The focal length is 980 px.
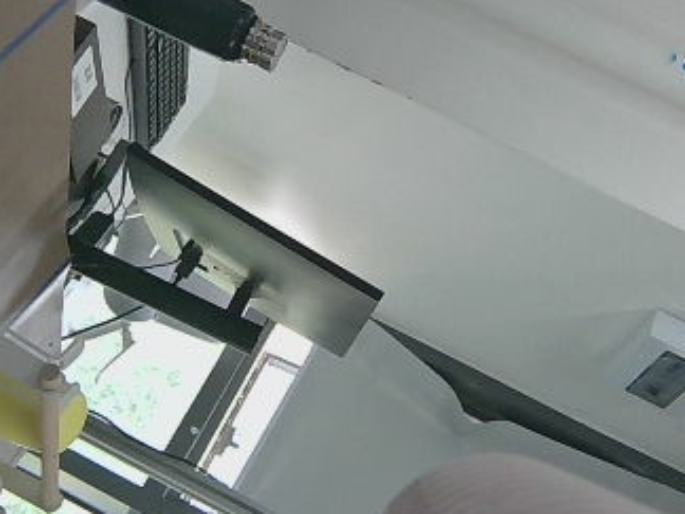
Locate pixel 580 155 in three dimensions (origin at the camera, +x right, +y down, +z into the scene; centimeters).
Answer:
(58.7, -25.2, 244.9)

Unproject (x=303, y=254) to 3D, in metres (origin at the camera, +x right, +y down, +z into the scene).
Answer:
(-0.041, -0.002, 1.029)

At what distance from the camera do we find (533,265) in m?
2.70

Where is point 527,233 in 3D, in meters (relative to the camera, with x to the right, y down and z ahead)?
(0.486, -0.062, 2.611)

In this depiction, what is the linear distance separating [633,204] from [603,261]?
0.22m

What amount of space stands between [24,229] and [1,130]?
0.18 m

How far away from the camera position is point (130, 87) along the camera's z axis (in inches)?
53.48

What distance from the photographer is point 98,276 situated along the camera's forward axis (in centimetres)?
126.6

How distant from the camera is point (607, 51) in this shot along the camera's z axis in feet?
8.18

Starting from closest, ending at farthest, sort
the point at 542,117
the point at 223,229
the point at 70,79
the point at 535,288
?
the point at 70,79 → the point at 223,229 → the point at 542,117 → the point at 535,288

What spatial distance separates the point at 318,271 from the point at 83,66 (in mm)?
324

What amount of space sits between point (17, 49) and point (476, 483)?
2.121 ft

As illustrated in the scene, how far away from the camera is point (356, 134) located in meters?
2.58

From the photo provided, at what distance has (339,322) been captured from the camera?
1.21m

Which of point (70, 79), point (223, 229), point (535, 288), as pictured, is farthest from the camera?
point (535, 288)

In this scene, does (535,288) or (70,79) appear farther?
(535,288)

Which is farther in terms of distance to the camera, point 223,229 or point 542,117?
point 542,117

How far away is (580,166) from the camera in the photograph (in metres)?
2.43

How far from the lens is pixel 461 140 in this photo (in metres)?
2.45

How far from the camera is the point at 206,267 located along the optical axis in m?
1.36

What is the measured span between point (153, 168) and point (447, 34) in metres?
1.67

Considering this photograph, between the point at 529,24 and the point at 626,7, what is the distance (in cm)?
44.0

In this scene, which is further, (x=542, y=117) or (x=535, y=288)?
(x=535, y=288)
